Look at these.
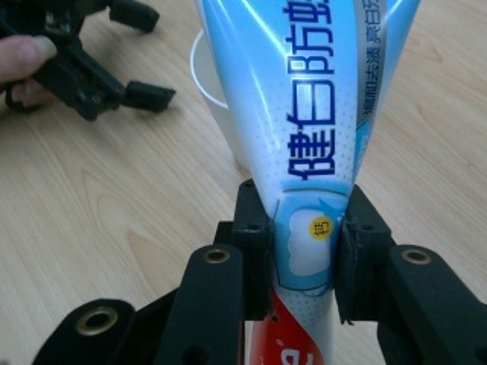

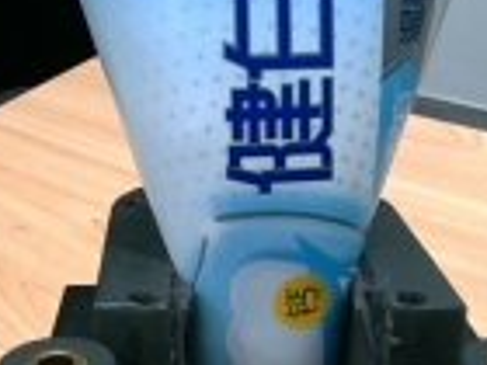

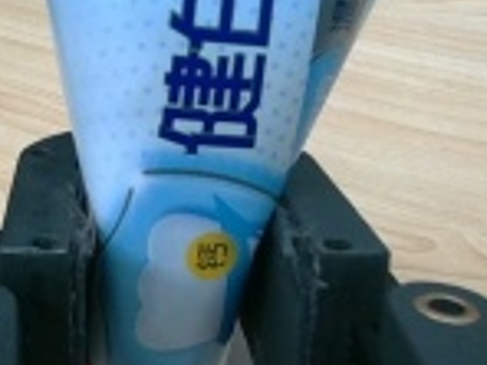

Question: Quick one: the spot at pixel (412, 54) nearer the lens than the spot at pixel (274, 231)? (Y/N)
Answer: N

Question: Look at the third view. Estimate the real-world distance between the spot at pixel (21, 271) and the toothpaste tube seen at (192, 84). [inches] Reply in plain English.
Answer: Approximately 1.0 inches.

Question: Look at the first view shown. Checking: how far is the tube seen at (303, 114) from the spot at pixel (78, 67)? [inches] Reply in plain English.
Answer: 8.8 inches

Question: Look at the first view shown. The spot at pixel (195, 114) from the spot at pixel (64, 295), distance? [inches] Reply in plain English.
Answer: Around 6.6 inches.

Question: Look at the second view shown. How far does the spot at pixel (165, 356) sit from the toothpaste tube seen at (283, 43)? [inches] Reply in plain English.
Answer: My estimate is 1.3 inches.

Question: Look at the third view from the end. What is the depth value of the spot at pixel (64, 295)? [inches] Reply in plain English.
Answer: Approximately 9.6 inches.

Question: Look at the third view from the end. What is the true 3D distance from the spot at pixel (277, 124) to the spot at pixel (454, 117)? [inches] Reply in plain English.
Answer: Somewhere around 9.2 inches.

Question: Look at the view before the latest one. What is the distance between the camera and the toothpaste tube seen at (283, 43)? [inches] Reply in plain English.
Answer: Maybe 2.9 inches.

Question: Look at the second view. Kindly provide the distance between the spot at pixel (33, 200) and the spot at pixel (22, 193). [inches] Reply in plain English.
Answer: Somewhere around 0.4 inches.

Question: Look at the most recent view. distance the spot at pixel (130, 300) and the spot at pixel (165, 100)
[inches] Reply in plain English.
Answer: About 1.0 inches apart.

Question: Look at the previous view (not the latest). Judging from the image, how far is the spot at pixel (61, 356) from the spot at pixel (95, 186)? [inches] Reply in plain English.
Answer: They're about 14.1 inches apart.

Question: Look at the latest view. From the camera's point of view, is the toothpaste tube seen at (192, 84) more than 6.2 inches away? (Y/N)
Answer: N

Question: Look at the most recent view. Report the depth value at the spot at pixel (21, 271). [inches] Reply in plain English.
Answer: Looks like 2.8 inches.

